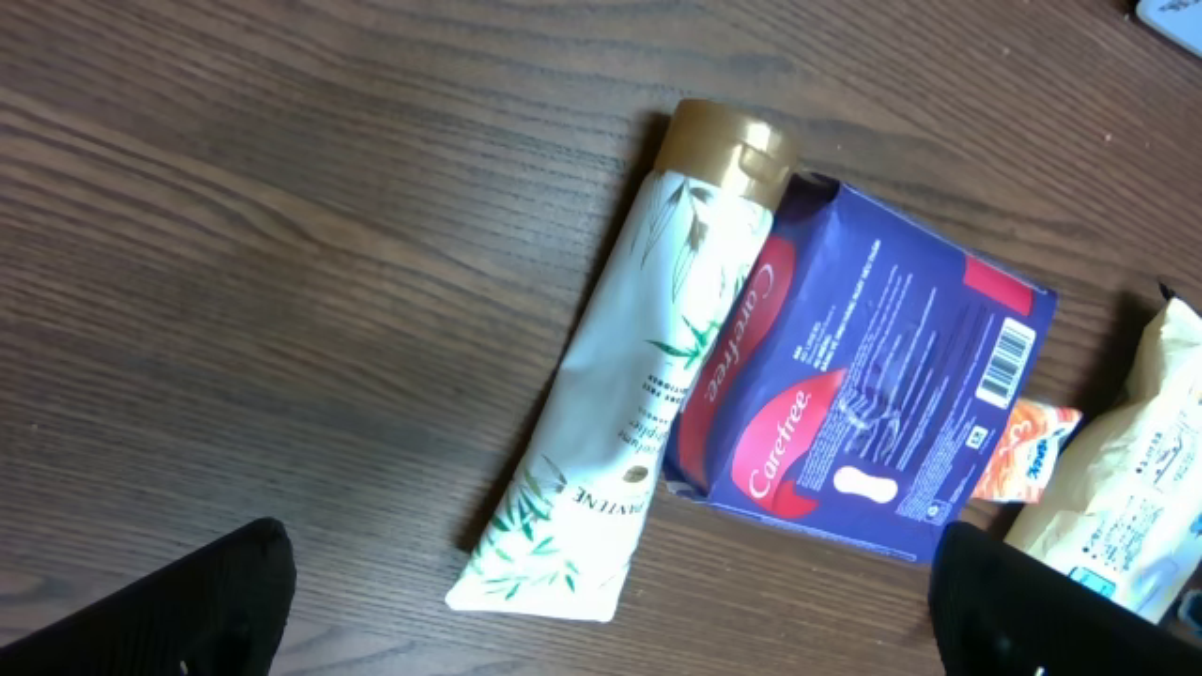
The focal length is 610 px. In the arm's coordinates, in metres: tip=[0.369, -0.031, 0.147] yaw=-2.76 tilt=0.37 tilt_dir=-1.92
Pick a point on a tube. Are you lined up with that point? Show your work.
Tube: pixel (549, 566)
Where the gripper would land: (504, 355)
Offset right in the picture: about 0.013 m
Offset up in the picture: about -0.077 m
Picture right, in the arm's axes = (cos(yaw), sin(yaw)) = (cos(-2.76), sin(-2.76)) = (-0.928, -0.372)
Picture up, in the arm's axes = (-sin(yaw), cos(yaw)) = (0.372, -0.928)
Move = offset right * picture right + offset up * picture up = 0.013 * (-0.928, -0.372) + (-0.077) * (0.372, -0.928) = (-0.041, 0.067) m
Target = tip + move = (0.369, -0.031) + (-0.041, 0.067) = (0.328, 0.036) m
Length of the move = sqrt((-0.041)^2 + 0.067^2) = 0.079 m
Lined up (within 0.02 m)? 0.079 >= 0.02, so no
